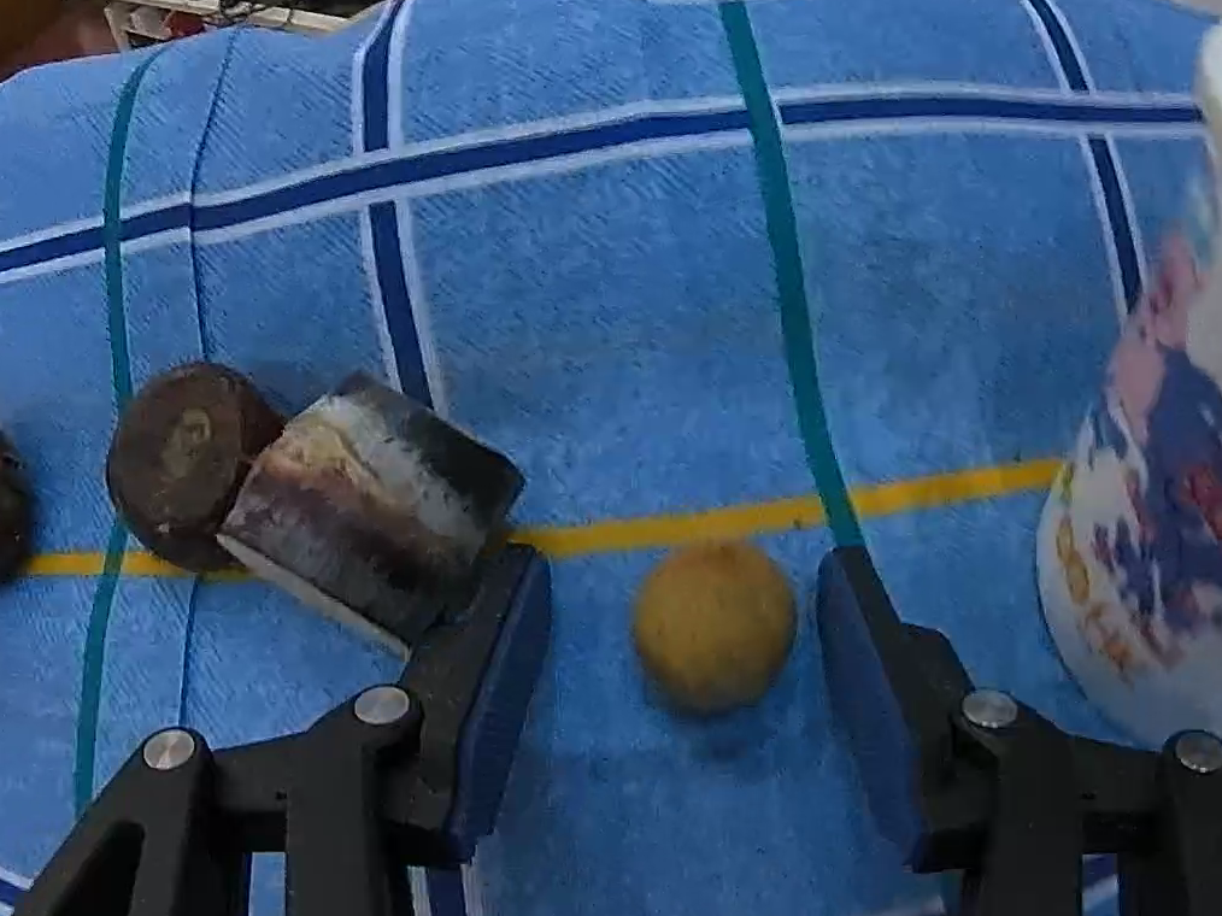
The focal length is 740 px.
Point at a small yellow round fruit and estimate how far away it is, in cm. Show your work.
Pixel: (714, 629)
Edge pixels: (637, 652), (797, 598)
Apparent size = sqrt((797 - 637)^2 + (652 - 598)^2) = 169 px
Physical size: about 2.6 cm
Depth = focal length * physical size / apparent size = 740 * 2.6 / 169 = 11.4 cm
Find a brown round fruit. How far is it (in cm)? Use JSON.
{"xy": [189, 461], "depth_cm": 11.5}
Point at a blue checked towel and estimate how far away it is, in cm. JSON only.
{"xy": [611, 268], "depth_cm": 14.2}
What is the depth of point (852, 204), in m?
0.14
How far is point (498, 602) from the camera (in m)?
0.09
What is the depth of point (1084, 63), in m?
0.15
